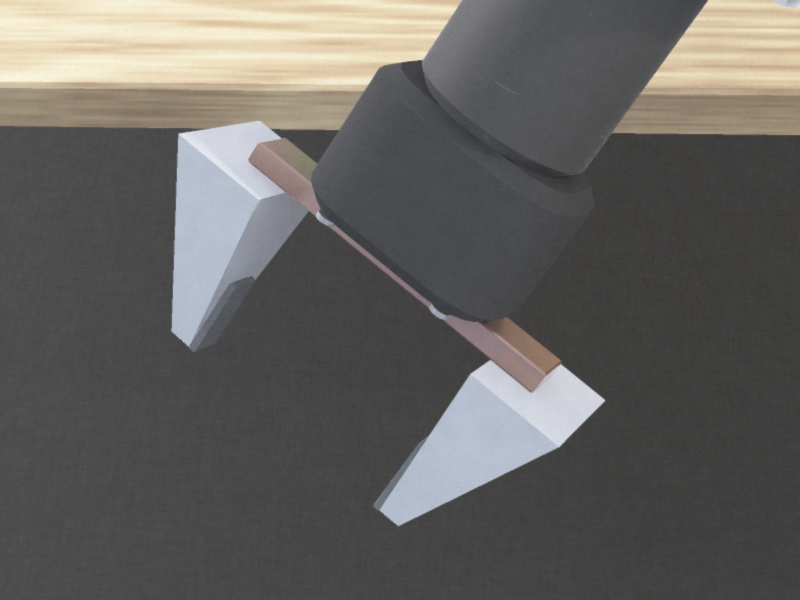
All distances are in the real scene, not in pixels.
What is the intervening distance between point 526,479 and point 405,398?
13.5 centimetres

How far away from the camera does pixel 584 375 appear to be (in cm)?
132.9

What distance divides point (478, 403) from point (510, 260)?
33mm

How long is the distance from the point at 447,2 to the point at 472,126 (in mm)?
341

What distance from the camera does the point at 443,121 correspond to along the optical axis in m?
0.317

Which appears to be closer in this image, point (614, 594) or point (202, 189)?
point (202, 189)

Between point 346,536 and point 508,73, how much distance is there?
982 mm

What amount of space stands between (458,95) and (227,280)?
0.081m

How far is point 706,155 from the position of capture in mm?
1459

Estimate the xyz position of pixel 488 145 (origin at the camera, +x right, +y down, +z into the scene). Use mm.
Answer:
(19, -33, 315)

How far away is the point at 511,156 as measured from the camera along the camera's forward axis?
0.315m

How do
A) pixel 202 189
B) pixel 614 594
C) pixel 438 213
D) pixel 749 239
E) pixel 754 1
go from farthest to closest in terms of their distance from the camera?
pixel 749 239, pixel 614 594, pixel 754 1, pixel 202 189, pixel 438 213

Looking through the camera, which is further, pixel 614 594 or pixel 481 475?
pixel 614 594

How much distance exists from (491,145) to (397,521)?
3.86 inches

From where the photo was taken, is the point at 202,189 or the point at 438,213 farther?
the point at 202,189

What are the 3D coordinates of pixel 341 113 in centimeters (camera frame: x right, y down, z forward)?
(-2.5, -8.1, 63.0)

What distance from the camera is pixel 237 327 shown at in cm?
137.4

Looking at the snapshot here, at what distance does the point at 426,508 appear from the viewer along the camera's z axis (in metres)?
0.348

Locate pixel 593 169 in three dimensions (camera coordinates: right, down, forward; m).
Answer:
(0.193, -0.130, 1.456)

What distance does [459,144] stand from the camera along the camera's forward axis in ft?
1.032

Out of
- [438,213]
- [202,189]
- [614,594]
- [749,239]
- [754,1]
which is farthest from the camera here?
[749,239]

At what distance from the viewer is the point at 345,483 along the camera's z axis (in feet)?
4.203

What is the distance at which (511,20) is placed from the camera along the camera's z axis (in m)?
0.305
